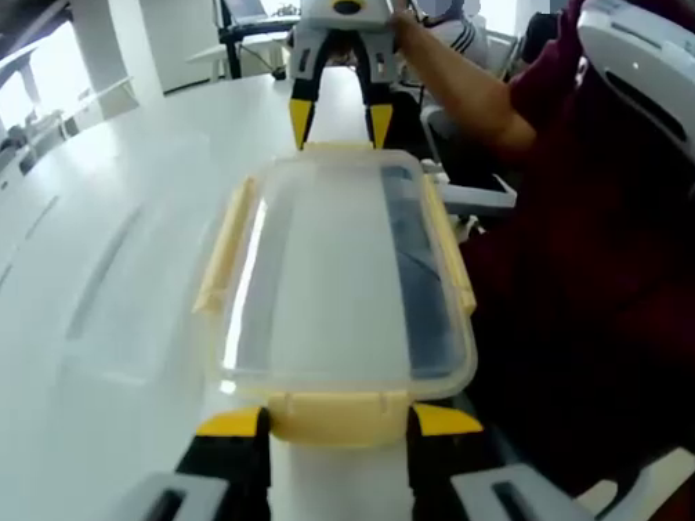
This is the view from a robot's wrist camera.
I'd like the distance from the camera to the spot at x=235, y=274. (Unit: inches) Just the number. 6.7
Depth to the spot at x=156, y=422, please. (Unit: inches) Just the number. 5.1
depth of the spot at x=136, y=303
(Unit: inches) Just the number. 7.3
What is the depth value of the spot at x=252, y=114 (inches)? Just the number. 16.8
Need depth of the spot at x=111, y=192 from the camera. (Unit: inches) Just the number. 12.0
